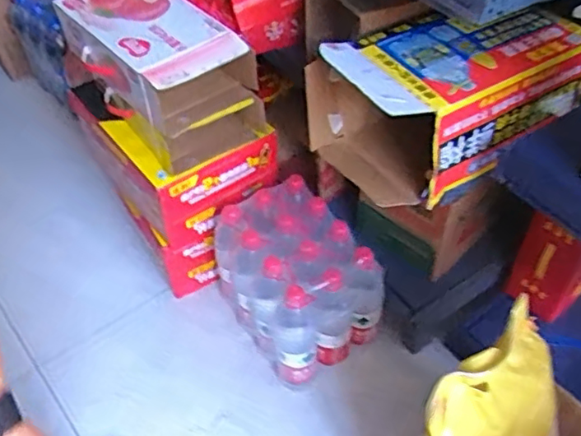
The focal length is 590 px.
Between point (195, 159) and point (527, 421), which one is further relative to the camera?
point (195, 159)

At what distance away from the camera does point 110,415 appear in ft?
4.219

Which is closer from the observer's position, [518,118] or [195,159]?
[518,118]

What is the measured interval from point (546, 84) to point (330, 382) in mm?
755

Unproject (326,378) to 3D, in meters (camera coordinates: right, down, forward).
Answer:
(0.080, 0.357, 1.296)

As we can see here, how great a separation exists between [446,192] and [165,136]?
1.820 feet

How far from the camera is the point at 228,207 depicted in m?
1.282

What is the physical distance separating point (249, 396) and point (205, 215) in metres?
0.410

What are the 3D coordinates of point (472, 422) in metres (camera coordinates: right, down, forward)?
(0.252, 0.283, 0.794)

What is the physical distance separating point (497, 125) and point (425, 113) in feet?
0.643

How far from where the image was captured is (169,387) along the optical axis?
1.345 meters

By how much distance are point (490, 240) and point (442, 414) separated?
610mm

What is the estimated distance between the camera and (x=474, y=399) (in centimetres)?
79.1

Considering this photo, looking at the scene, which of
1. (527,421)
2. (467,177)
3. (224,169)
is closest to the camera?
(527,421)

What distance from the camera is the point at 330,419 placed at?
1262 mm

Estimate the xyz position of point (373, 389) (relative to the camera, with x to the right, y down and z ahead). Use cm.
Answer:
(18.8, 39.1, 132.4)

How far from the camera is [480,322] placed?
1.337m

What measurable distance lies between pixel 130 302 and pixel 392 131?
34.88 inches

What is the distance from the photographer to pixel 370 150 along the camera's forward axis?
105.6cm

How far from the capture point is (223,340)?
1416mm

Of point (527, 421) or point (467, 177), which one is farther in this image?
point (467, 177)

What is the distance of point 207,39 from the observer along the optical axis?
114.3 cm

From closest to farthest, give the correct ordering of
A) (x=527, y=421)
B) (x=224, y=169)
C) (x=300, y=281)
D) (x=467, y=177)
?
(x=527, y=421) < (x=467, y=177) < (x=300, y=281) < (x=224, y=169)
